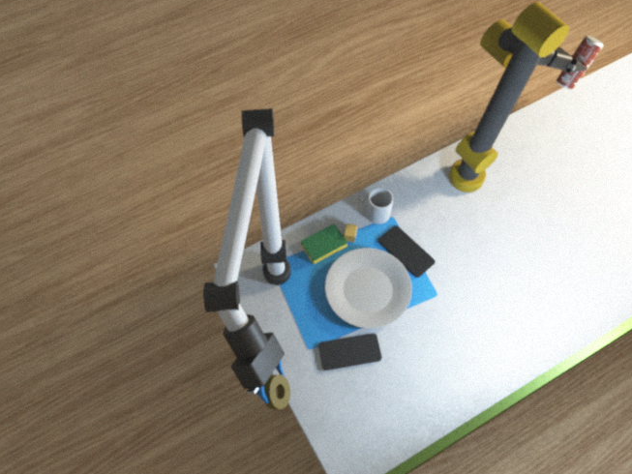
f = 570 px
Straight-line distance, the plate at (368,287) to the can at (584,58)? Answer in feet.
2.7 ft
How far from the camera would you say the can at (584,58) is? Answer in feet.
4.9 ft
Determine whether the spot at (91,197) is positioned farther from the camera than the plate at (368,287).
yes
